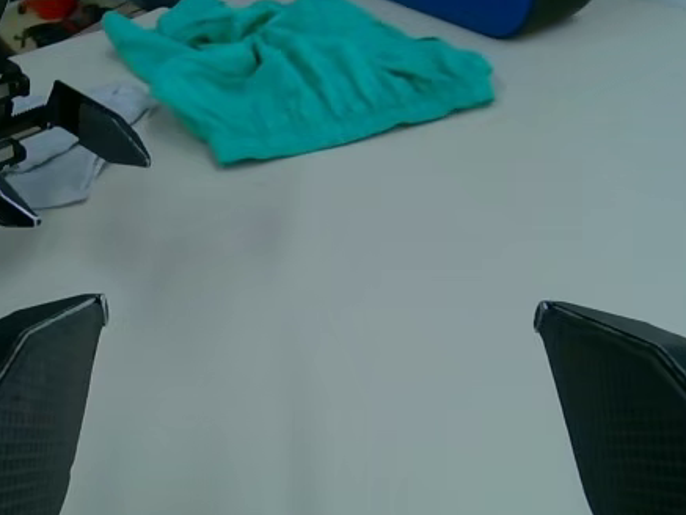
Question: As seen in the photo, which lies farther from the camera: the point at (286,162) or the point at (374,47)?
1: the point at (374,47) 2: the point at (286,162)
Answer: 1: the point at (374,47)

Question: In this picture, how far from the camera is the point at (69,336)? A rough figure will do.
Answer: 3 inches

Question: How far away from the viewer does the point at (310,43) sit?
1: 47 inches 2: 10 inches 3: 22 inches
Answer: 3: 22 inches

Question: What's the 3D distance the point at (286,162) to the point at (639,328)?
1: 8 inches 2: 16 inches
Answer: 2: 16 inches

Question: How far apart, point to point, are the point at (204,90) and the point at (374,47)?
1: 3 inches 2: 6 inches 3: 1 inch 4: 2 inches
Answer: 2: 6 inches

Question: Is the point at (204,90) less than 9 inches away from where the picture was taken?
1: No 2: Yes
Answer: 1: No

